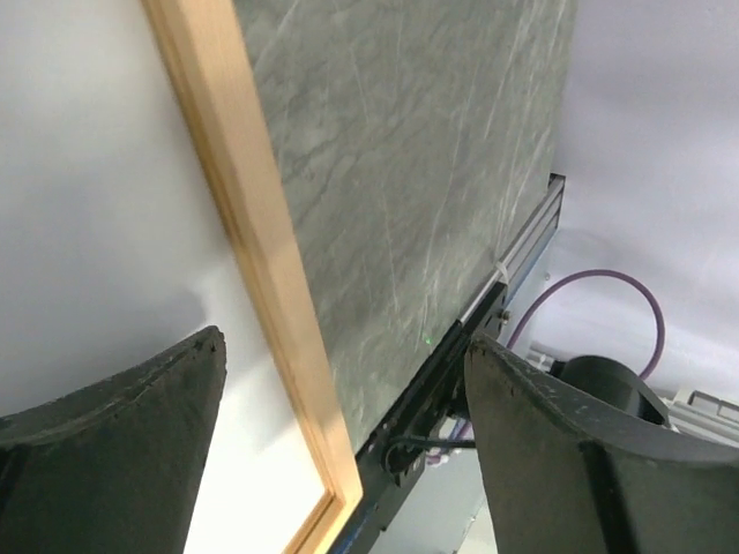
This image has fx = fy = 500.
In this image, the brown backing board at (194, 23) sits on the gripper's left.
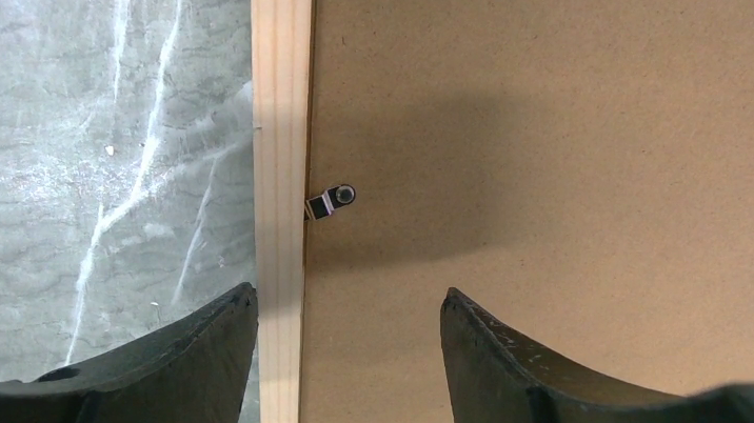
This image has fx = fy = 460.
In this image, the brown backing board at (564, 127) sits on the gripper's right.
